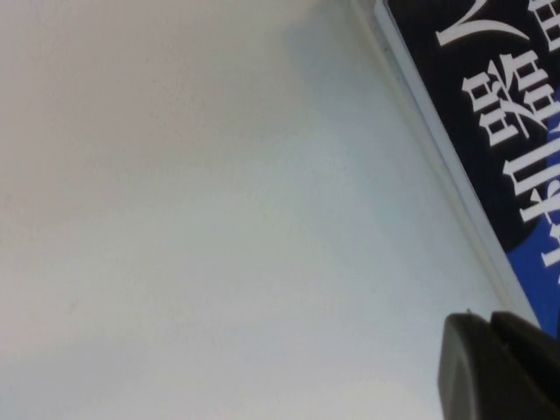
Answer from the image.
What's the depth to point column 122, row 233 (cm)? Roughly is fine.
I'd say 23 centimeters.
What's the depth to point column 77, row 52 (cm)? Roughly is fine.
I'd say 22 centimeters.
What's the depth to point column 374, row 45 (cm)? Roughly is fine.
I'd say 22 centimeters.
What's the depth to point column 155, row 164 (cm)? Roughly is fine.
I'd say 23 centimeters.
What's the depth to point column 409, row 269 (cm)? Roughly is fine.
I'd say 22 centimeters.
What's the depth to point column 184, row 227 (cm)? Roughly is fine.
I'd say 23 centimeters.
